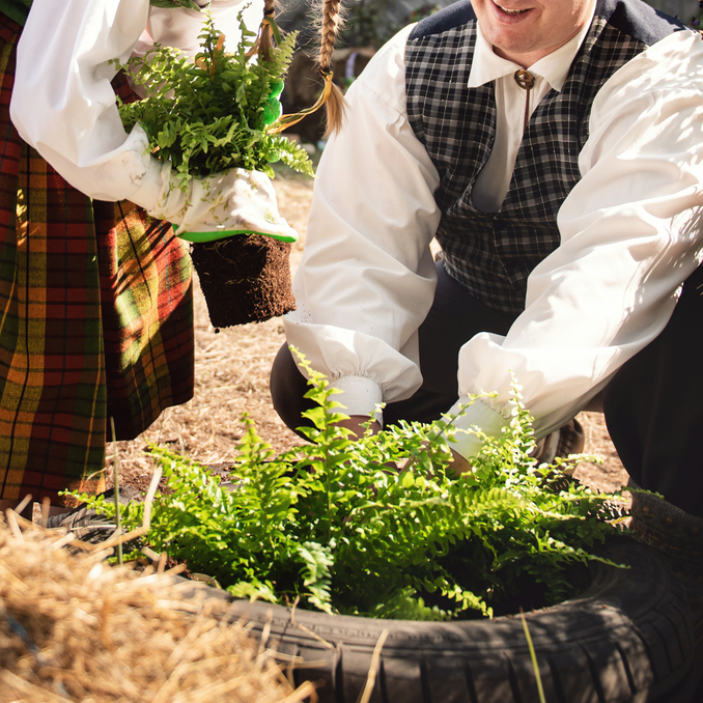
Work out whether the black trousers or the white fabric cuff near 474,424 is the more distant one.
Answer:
black trousers
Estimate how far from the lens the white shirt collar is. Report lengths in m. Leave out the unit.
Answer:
1.91
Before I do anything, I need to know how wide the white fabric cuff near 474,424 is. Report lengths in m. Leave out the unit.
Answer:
0.08
